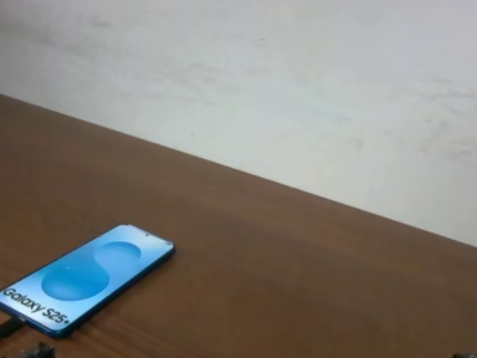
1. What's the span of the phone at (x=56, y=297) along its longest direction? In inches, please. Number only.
6.2
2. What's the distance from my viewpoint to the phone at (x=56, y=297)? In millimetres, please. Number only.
338
